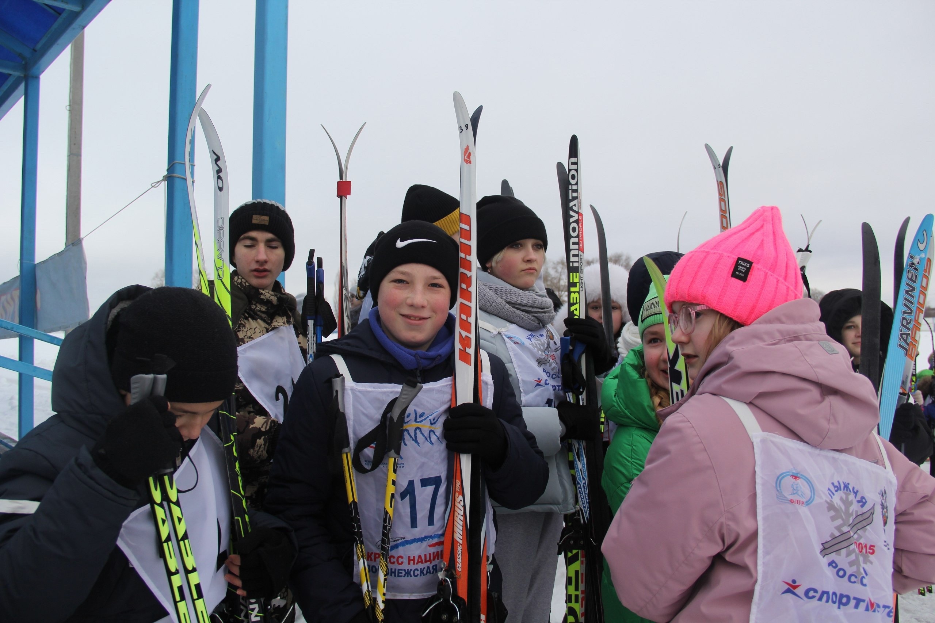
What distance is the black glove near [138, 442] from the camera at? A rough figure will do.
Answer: The range from the camera to the black glove near [138, 442] is 95 cm.
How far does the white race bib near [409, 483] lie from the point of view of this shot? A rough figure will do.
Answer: Judging by eye, the white race bib near [409, 483] is 133 cm from the camera.
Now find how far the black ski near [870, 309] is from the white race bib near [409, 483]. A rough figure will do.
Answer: The white race bib near [409, 483] and the black ski near [870, 309] are 143 cm apart.
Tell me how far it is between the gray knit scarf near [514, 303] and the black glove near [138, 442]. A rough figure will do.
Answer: The actual distance between the gray knit scarf near [514, 303] and the black glove near [138, 442] is close to 108 cm.
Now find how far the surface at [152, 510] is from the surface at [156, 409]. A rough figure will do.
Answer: As the crow flies, the surface at [156, 409] to the surface at [152, 510] is 21 cm.
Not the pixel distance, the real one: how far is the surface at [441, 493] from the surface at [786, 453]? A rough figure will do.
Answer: Taking depth into account, the surface at [441, 493] and the surface at [786, 453] are 69 cm apart.
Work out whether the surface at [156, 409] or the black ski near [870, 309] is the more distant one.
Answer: Of the surface at [156, 409] and the black ski near [870, 309], the one with the larger depth is the black ski near [870, 309].
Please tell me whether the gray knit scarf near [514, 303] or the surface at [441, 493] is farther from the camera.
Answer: Comparing how far the gray knit scarf near [514, 303] and the surface at [441, 493] are from the camera, the farther is the gray knit scarf near [514, 303].
